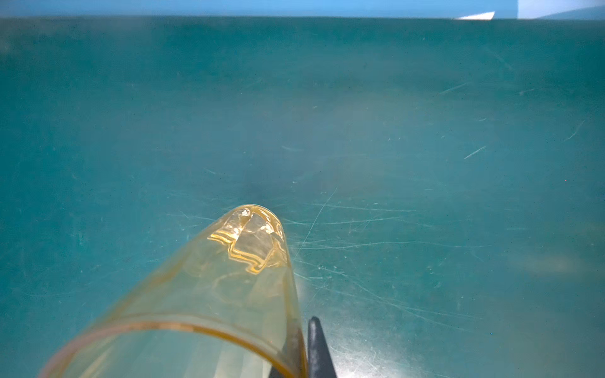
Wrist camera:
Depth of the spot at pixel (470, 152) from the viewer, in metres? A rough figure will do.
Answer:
It's about 0.20 m away.
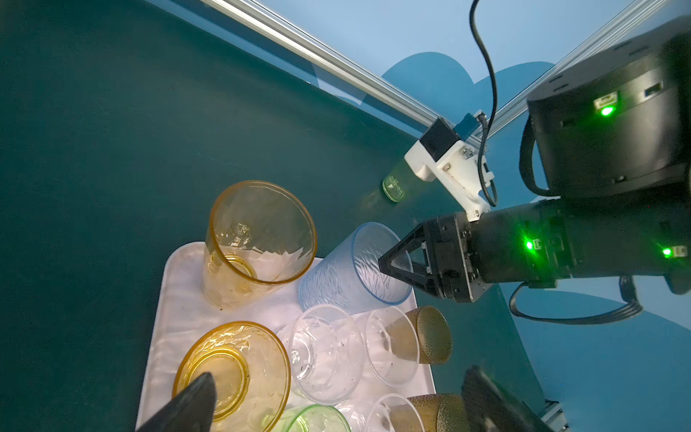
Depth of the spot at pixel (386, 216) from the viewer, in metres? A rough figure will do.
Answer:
It's about 0.51 m away.
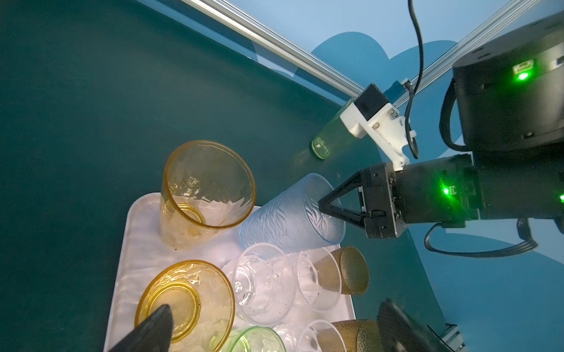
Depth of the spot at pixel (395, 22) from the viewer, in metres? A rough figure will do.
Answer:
It's about 0.59 m away.
